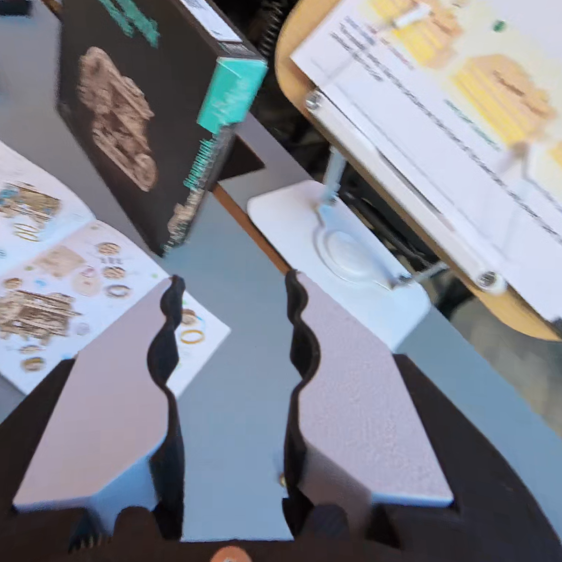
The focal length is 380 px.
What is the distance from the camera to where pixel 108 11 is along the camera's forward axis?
262 millimetres

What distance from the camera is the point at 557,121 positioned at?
28.0 cm

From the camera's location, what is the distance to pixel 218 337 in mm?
311

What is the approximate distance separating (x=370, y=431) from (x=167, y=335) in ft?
0.193

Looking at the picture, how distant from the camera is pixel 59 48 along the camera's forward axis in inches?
12.67

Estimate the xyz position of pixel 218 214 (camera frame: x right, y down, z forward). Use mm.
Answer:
(-69, -69, 400)

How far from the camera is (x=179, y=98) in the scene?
24.0cm

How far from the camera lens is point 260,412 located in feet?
0.953

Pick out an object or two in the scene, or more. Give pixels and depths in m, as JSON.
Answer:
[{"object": "black kit box", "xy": [138, 93], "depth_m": 0.267}, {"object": "sheet", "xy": [516, 79], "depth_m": 0.286}]

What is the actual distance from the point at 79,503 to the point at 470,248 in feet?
0.964

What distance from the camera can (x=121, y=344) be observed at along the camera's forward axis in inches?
3.61

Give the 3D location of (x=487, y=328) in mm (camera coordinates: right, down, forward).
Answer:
(1084, 270, 2151)

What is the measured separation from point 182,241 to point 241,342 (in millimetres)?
107

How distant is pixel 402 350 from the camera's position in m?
0.425
